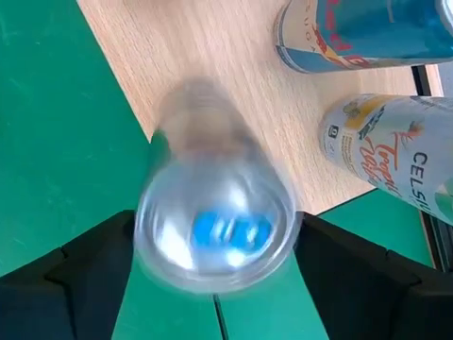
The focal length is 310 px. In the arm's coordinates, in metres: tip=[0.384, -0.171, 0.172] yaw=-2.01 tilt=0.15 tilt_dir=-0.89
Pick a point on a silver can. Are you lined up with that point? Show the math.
Silver can: pixel (217, 222)
Going straight down, the gripper lands at: (214, 223)
Offset right in the picture ≈ -0.002 m
Offset up in the picture ≈ 0.010 m
Picture right, in the arm's axes = (cos(yaw), sin(yaw)) = (cos(-2.01), sin(-2.01)) = (-0.425, -0.905)
Picture up, in the arm's axes = (-sin(yaw), cos(yaw)) = (0.905, -0.425)
Move = offset right × picture right + offset up × picture up = -0.002 × (-0.425, -0.905) + 0.010 × (0.905, -0.425) = (0.010, -0.002) m
New position = tip + move = (0.384, -0.171) + (0.010, -0.002) = (0.394, -0.173) m
Distance to move = √(0.010² + (-0.002)²) = 0.010 m
Lined up (within 0.02 m)? 0.010 < 0.02, so yes
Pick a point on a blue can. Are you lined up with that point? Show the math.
Blue can: pixel (337, 34)
Going straight down, the gripper lands at: (214, 223)
Offset right in the picture ≈ 0.064 m
Offset up in the picture ≈ 0.073 m
Picture right, in the arm's axes = (cos(yaw), sin(yaw)) = (cos(-2.01), sin(-2.01)) = (-0.425, -0.905)
Picture up, in the arm's axes = (-sin(yaw), cos(yaw)) = (0.905, -0.425)
Move = offset right × picture right + offset up × picture up = 0.064 × (-0.425, -0.905) + 0.073 × (0.905, -0.425) = (0.039, -0.089) m
New position = tip + move = (0.384, -0.171) + (0.039, -0.089) = (0.423, -0.260) m
Distance to move = √(0.039² + (-0.089)²) = 0.097 m
Lined up (within 0.02 m)? 0.097 ≥ 0.02, so no
